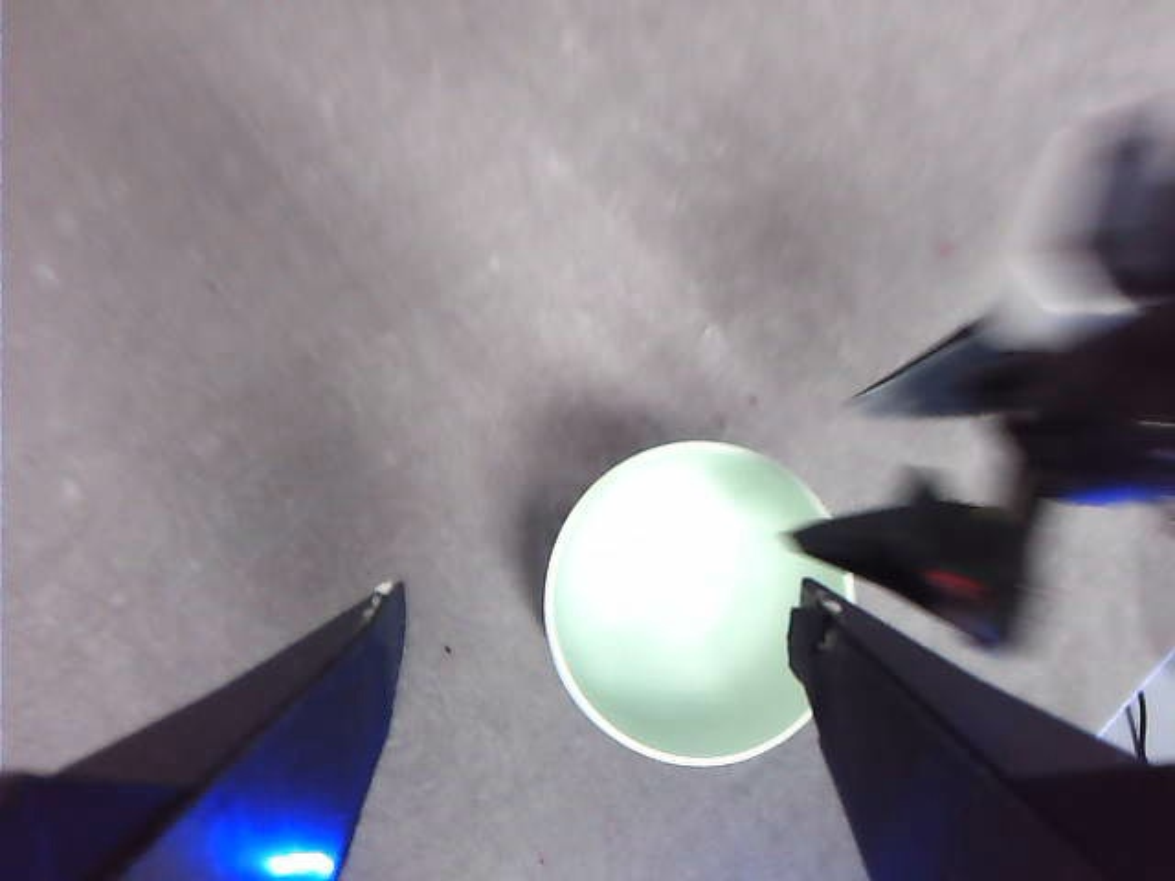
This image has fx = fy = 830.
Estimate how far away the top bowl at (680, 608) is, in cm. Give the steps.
Actual span ≈ 15.5 cm
Edges: (635, 752), (750, 450)
Apparent span = √((750 − 635)² + (752 − 450)²) = 323 px
Distance from the camera = focal length × actual span ÷ apparent span = 830 × 15.5 ÷ 323 = 39.8 cm
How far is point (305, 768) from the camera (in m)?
0.082
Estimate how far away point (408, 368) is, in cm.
47.1
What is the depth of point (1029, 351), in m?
0.257
